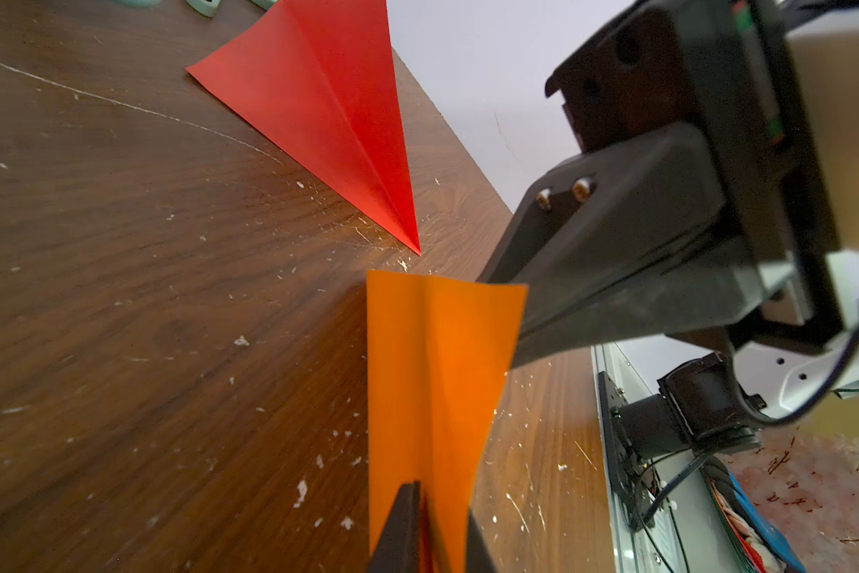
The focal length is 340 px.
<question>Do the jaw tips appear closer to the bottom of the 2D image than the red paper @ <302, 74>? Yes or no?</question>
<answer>yes</answer>
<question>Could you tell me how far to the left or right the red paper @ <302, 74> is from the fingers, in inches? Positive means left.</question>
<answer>+4.2</answer>
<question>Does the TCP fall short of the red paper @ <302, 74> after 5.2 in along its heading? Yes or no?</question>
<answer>yes</answer>
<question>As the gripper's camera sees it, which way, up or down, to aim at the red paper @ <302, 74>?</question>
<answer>up</answer>
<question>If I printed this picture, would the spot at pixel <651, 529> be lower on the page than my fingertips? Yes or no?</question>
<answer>yes</answer>
